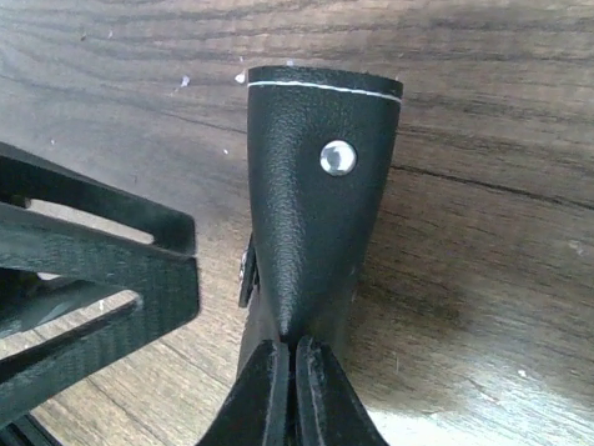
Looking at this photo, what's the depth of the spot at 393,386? The depth is 0.155m.
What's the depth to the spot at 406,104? Somewhere near 0.155m.
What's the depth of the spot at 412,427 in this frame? 0.151m, roughly.
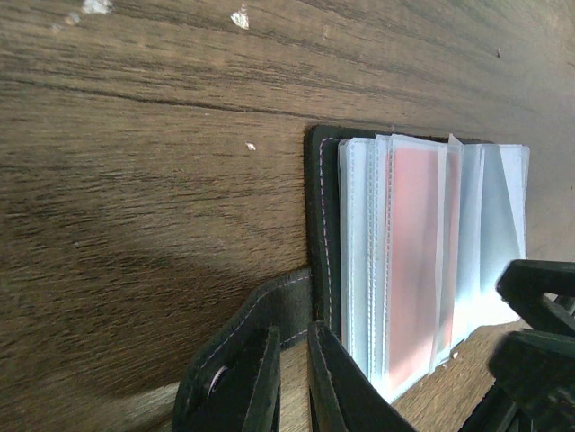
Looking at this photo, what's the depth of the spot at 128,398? The depth is 0.073m.
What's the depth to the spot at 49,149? Somewhere near 0.060m.
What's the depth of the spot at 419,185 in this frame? 0.125m, roughly.
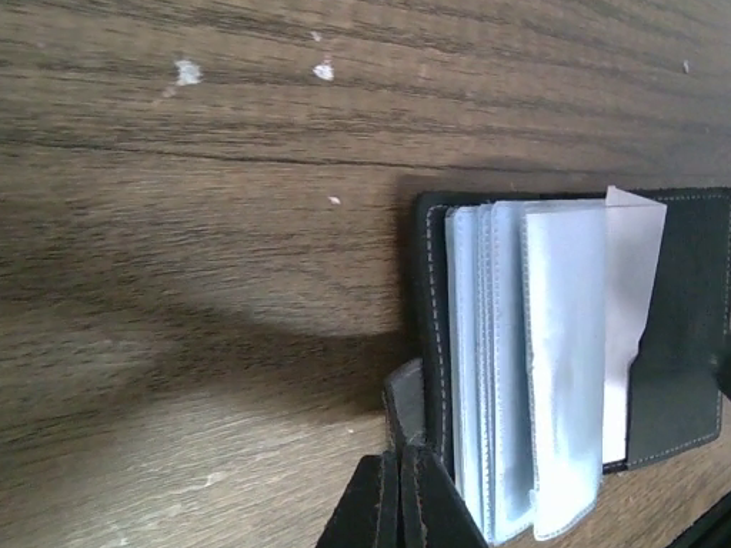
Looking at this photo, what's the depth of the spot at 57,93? The depth is 0.102m.
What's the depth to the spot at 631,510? Somewhere near 0.234m.
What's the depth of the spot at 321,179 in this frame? 0.135m, roughly.
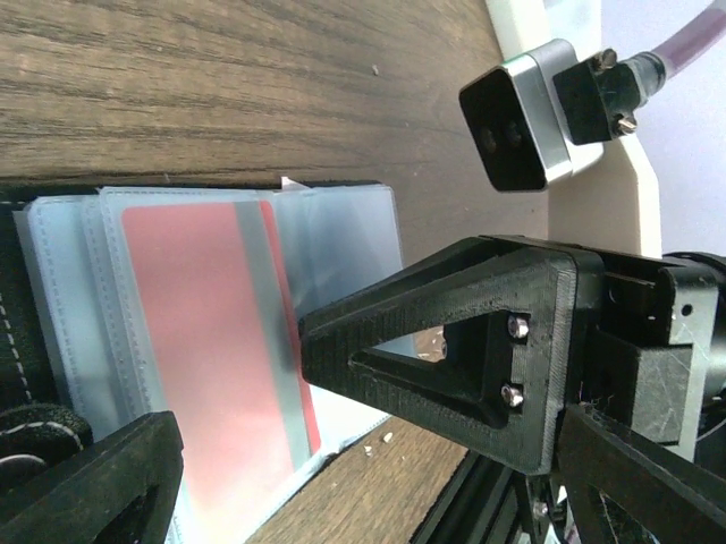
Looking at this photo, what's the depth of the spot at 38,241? The depth is 0.089m.
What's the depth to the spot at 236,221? Somewhere near 0.131m.
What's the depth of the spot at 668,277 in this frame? 0.107m, roughly.
